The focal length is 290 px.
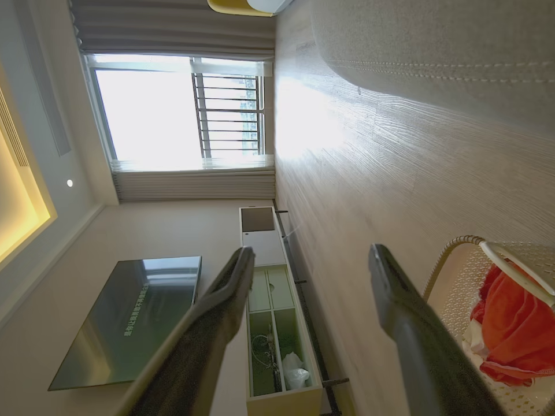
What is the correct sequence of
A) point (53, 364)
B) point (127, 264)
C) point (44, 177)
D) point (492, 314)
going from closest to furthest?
point (492, 314) → point (53, 364) → point (127, 264) → point (44, 177)

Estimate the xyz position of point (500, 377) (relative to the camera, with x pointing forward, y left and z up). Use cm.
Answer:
(40.1, -34.4, -26.4)

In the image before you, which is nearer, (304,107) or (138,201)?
(304,107)

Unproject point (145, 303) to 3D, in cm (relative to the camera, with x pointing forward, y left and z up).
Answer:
(215.1, 93.4, -68.4)

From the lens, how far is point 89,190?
366.1cm

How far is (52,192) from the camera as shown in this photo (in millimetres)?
3158

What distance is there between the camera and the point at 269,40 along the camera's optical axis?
299.6 centimetres

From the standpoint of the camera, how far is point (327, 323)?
164.1cm

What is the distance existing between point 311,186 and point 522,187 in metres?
1.409

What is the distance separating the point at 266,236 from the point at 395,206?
151.0 centimetres

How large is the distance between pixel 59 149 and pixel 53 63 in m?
0.852

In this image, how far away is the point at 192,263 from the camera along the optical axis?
2514 millimetres

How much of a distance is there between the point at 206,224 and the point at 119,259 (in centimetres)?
84.7

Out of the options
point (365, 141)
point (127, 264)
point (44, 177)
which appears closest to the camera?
point (365, 141)

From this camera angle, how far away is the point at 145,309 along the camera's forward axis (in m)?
2.110

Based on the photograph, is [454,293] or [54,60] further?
[54,60]

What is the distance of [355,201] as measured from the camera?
1.137m

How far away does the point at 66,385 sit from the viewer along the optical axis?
167.4 cm

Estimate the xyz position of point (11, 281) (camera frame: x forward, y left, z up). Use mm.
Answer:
(2571, 2224, -619)

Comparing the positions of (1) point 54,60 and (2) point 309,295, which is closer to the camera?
(2) point 309,295

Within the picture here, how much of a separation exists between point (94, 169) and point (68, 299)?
1.712 meters

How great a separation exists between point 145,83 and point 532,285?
3795mm

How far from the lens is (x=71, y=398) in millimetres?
1679
